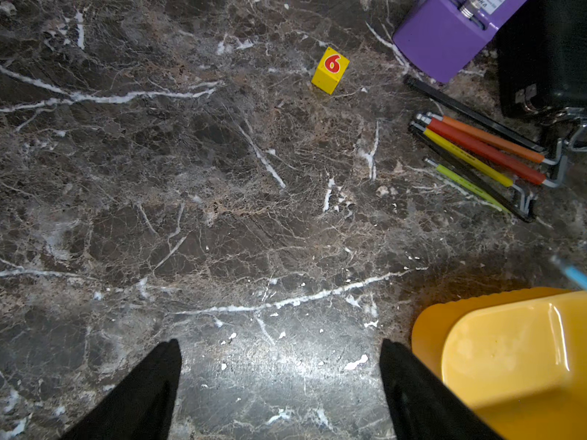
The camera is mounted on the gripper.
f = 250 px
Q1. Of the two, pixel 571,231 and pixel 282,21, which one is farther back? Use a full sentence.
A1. Given pixel 571,231 and pixel 282,21, the farther one from the lens is pixel 571,231.

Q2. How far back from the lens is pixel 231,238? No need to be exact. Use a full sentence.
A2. Pixel 231,238 is at a depth of 11 inches.

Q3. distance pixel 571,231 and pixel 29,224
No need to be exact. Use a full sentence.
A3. A straight line from pixel 571,231 to pixel 29,224 would be 26 inches long.

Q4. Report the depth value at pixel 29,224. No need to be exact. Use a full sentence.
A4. The camera is separated from pixel 29,224 by 9 inches.

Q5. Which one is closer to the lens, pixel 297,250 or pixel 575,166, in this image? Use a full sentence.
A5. In the depth comparison of pixel 297,250 and pixel 575,166, the closer one is pixel 297,250.

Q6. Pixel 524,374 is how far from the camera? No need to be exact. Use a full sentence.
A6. Pixel 524,374 has a depth from the camera of 13 inches.

